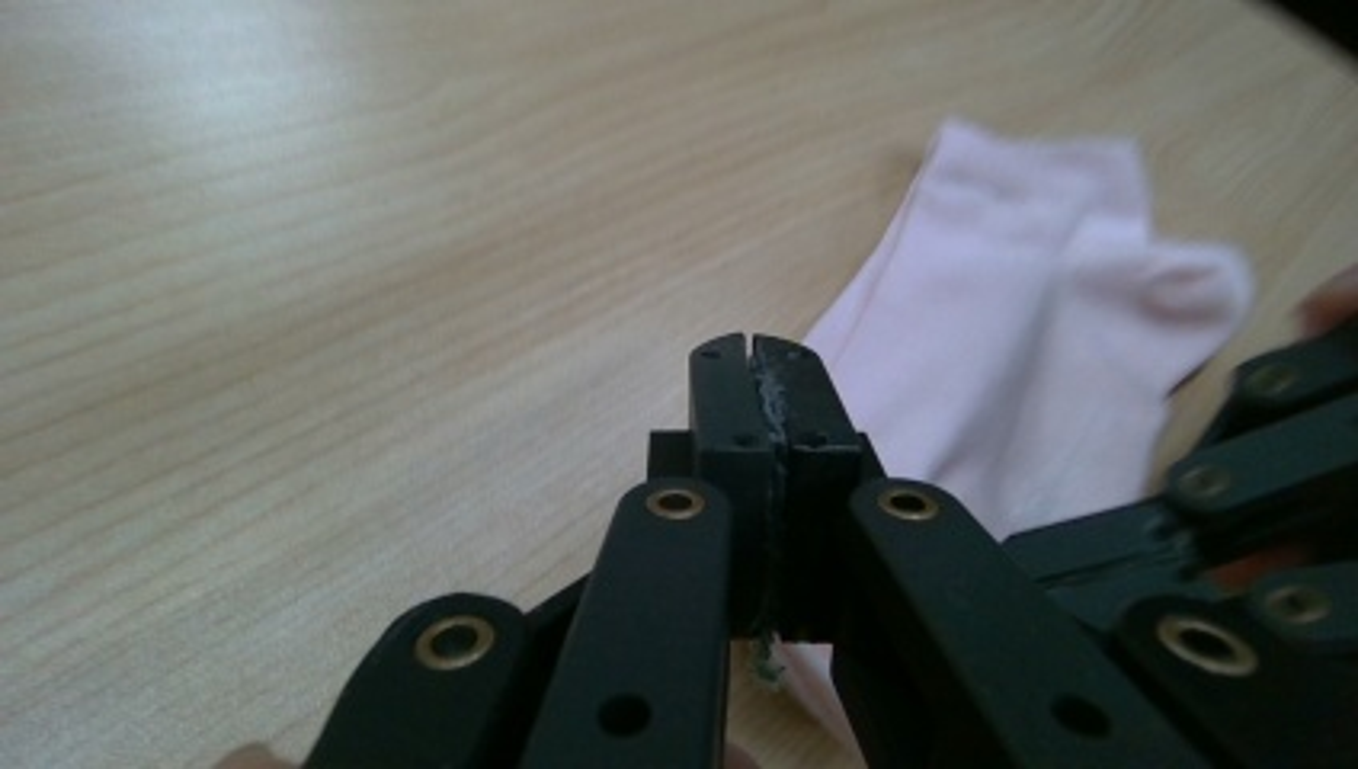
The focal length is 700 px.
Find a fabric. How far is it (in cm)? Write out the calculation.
Position in the image: (1026, 318)
Edge pixels: (888, 228), (1165, 407)
Size in the image = √((1165 − 888)² + (407 − 228)²) = 330 px
Physical size ≈ 8.1 cm
Distance from the camera = focal length × physical size ÷ size in the image = 700 × 8.1 ÷ 330 = 17.2 cm
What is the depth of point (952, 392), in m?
0.149
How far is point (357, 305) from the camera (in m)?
0.129
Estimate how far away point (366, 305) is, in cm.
12.9
